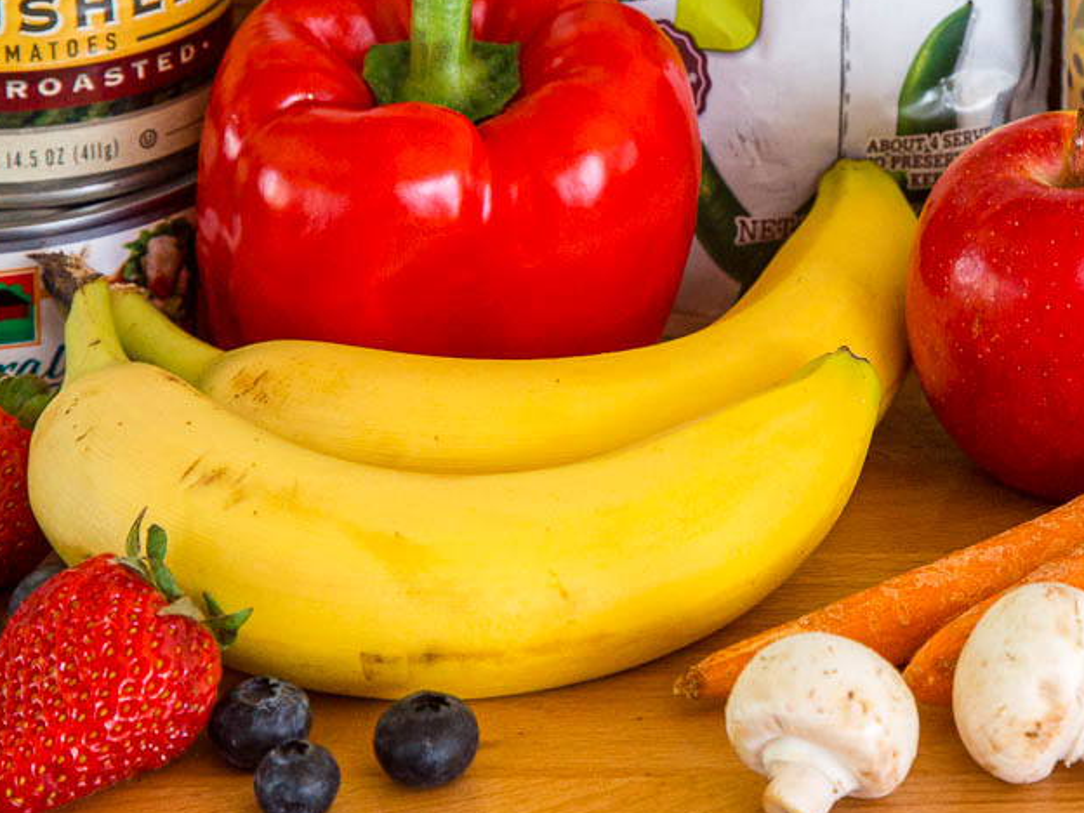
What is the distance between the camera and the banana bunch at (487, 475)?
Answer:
It's roughly 23.5 in from the lens.
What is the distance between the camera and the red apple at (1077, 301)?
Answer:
It's roughly 24.4 in from the lens.
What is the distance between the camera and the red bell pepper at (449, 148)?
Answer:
It's roughly 24.9 in from the lens.
